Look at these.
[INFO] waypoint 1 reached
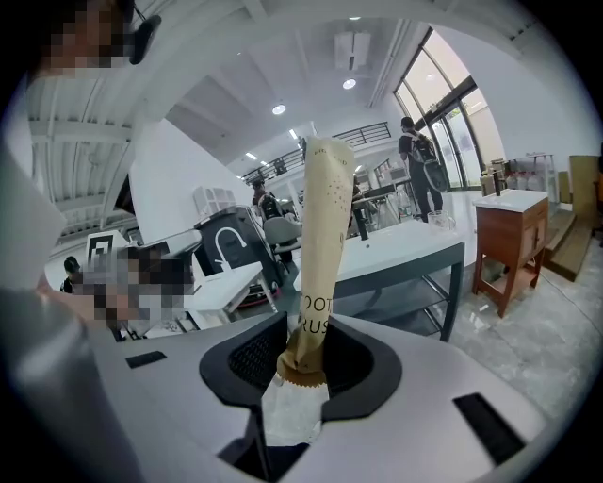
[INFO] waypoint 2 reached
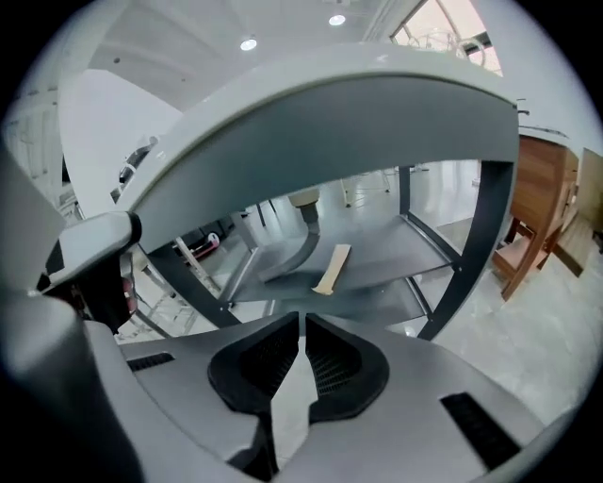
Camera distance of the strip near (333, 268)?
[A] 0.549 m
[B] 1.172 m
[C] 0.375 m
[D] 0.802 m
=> [C] 0.375 m
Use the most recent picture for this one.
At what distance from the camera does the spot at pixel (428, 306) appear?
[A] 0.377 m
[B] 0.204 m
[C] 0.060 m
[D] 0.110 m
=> [A] 0.377 m
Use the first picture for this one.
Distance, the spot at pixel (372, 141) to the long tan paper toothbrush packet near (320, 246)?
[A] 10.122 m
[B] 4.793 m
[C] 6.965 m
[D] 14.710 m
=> [C] 6.965 m
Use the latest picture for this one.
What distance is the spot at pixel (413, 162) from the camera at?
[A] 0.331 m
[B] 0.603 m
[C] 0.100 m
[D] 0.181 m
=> [C] 0.100 m
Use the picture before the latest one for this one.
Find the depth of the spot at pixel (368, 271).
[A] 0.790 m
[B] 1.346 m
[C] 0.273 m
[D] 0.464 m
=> [D] 0.464 m
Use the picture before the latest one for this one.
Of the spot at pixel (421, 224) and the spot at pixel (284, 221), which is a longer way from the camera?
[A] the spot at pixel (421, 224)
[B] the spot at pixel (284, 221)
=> [B] the spot at pixel (284, 221)
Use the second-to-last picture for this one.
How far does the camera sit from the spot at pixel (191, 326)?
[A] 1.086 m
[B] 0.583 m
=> [A] 1.086 m
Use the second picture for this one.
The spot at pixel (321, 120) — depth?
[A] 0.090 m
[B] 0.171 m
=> [A] 0.090 m
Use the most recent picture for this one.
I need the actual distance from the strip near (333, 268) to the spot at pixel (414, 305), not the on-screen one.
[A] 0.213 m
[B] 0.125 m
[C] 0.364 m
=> [C] 0.364 m
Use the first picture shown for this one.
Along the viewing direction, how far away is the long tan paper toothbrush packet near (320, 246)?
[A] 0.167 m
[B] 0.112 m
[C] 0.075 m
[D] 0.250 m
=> [C] 0.075 m
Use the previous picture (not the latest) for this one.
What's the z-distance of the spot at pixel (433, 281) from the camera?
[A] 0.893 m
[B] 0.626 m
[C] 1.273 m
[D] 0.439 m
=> [B] 0.626 m
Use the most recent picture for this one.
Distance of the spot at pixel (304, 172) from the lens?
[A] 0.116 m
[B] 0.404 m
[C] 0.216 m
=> [A] 0.116 m
